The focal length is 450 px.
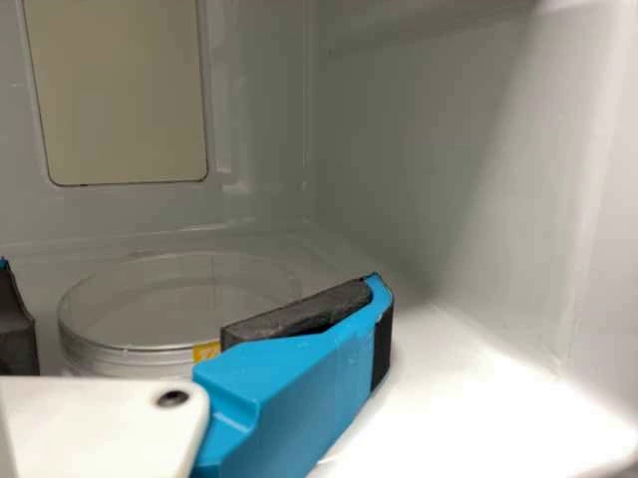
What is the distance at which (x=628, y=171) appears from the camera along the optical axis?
140 mm

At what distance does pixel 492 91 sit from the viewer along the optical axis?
0.19 meters

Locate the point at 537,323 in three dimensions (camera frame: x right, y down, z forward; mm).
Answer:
(87, 34, 176)

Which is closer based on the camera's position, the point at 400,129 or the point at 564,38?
the point at 564,38

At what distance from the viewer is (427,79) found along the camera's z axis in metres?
0.23

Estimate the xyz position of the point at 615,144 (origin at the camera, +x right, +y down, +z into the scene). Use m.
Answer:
(0.095, -0.029, 0.142)

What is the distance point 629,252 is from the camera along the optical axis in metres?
0.14

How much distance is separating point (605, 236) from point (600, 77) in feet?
0.17

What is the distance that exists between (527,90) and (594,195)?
0.159ft

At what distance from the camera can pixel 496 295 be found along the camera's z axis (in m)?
0.20

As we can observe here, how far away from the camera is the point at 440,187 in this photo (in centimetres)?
22.7

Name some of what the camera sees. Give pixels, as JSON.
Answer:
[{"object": "clear round petri dish", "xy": [168, 315]}, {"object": "beige panel", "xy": [115, 89]}]

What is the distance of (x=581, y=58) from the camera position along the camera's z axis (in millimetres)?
150

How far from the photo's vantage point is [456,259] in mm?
220

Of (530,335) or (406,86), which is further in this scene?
(406,86)

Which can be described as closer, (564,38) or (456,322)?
(564,38)

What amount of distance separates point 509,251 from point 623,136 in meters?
0.06
